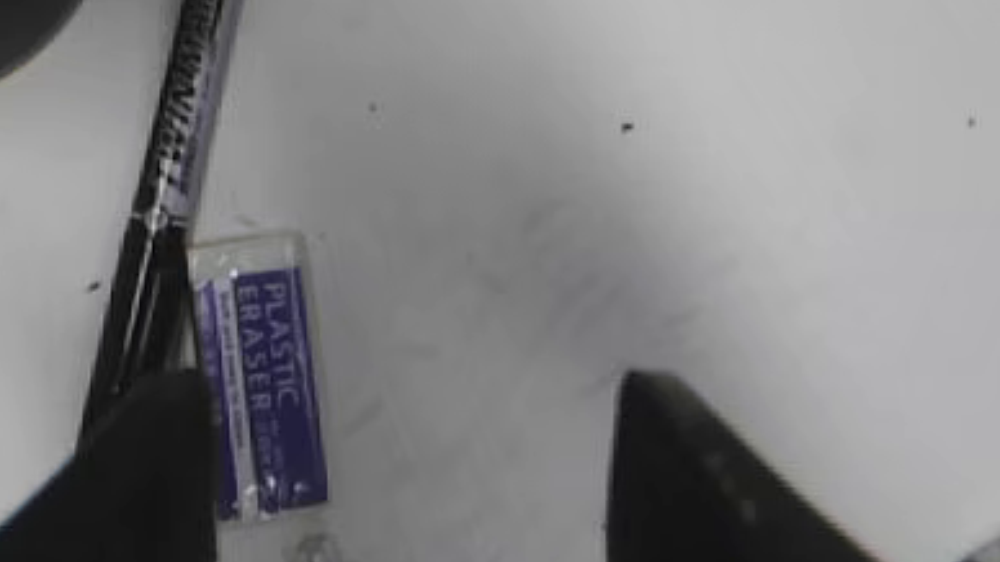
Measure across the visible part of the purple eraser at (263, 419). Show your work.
Actual size ≈ 5.0 cm
Opposite edges: (244, 235), (274, 519)
Size in the image = √((274 - 244)² + (519 - 235)²) = 286 px
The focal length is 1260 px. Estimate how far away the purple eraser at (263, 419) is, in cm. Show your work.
Depth = focal length · actual size / size in the image = 1260 · 5.0 / 286 = 22.0 cm
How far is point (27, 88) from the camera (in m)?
0.23
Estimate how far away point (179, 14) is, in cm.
23.5
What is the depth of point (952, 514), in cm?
25.1
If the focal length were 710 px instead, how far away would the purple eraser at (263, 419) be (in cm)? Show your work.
Depth = focal length · actual size / size in the image = 710 · 5.0 / 286 = 12.4 cm
